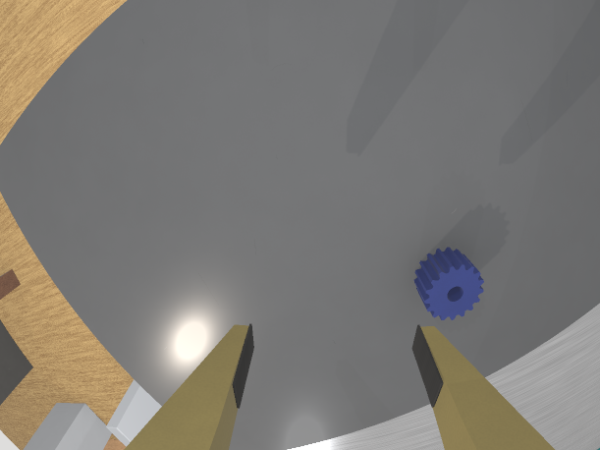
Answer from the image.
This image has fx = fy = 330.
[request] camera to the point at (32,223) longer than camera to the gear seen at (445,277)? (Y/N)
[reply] Y
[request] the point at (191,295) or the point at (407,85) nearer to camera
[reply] I'd say the point at (407,85).
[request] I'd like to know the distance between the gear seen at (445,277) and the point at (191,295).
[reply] My estimate is 6.0 inches.
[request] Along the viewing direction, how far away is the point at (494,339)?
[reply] The point at (494,339) sits about 8.0 inches away.
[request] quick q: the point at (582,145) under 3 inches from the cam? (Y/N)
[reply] N
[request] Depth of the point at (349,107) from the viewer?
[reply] About 6.1 inches.
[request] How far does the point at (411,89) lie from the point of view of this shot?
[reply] About 5.9 inches from the camera.
